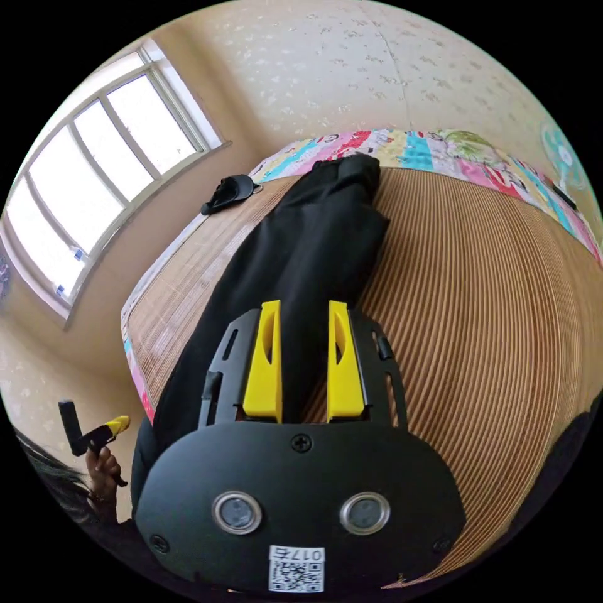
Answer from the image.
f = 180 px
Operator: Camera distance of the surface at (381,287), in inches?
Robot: ~8in
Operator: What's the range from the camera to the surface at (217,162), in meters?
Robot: ~1.08m
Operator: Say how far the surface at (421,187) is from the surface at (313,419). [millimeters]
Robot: ~479mm
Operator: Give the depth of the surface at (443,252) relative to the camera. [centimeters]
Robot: ~20cm
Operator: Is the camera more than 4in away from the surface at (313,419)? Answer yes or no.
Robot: yes
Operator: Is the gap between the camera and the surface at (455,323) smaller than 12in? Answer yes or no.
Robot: yes
